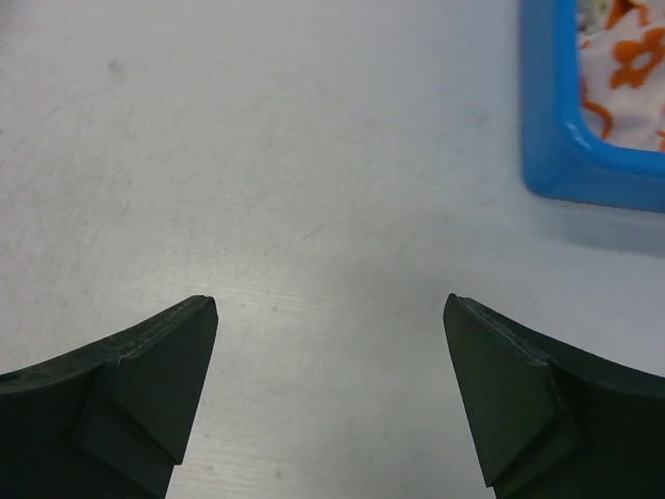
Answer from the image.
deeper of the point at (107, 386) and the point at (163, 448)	The point at (163, 448).
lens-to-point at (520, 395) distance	91 mm.
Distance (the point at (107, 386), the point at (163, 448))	35 mm.
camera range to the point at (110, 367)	81 mm.
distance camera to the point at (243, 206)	385 mm.
